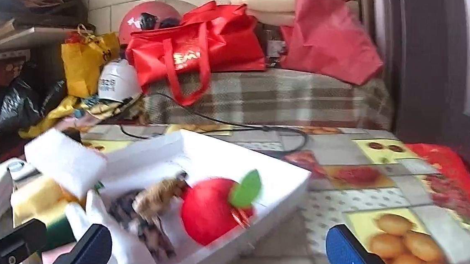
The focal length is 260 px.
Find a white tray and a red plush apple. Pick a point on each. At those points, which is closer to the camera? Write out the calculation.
White tray: pixel (139, 165), depth ≈ 40.2 cm
Red plush apple: pixel (215, 204), depth ≈ 21.2 cm
Depths: 21.2 < 40.2
Closer to the camera: red plush apple
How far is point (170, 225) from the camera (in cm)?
26.4
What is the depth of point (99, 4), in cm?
97.0
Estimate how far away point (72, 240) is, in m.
0.206
